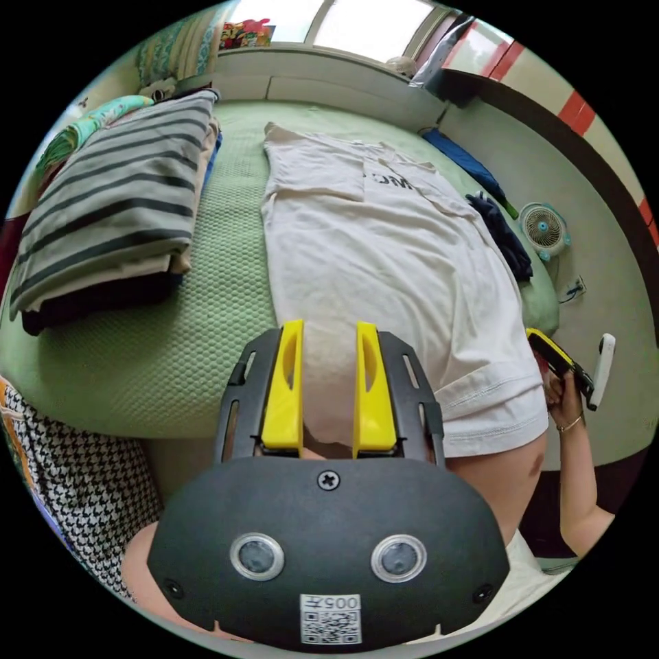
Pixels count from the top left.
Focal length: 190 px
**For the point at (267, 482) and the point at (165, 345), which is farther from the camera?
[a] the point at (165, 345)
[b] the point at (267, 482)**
[a] the point at (165, 345)

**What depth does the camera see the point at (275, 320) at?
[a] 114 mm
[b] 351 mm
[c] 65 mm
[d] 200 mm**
[d] 200 mm

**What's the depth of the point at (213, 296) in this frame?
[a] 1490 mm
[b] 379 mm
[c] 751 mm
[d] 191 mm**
[d] 191 mm

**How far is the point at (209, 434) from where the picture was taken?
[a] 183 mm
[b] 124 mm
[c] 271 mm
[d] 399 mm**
[a] 183 mm

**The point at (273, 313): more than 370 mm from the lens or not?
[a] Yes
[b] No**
[b] No

